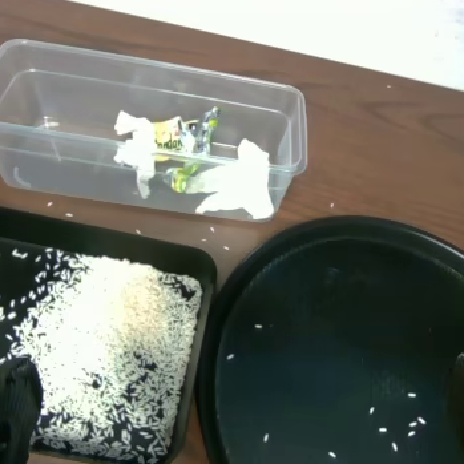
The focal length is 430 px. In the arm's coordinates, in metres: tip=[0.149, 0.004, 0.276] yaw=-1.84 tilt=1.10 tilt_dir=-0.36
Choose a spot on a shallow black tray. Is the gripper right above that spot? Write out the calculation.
Shallow black tray: at (370, 302)
Going straight down, the gripper lands: below the image
Gap right in the image ≈ 0.185 m
Gap up in the image ≈ 0.172 m
Image right, in the arm's axes = (cos(yaw), sin(yaw)) = (cos(-1.84), sin(-1.84)) = (-0.266, -0.964)
Image up, in the arm's axes = (-sin(yaw), cos(yaw)) = (0.964, -0.266)
Move = gap right × image right + gap up × image up = 0.185 × (-0.266, -0.964) + 0.172 × (0.964, -0.266) = (0.117, -0.224) m
Target = tip + move = (0.149, 0.004) + (0.117, -0.224) = (0.266, -0.220) m
Length of the move = √(0.117² + (-0.224)²) = 0.253 m
Lined up (within 0.02 m)? 0.253 ≥ 0.02, so no
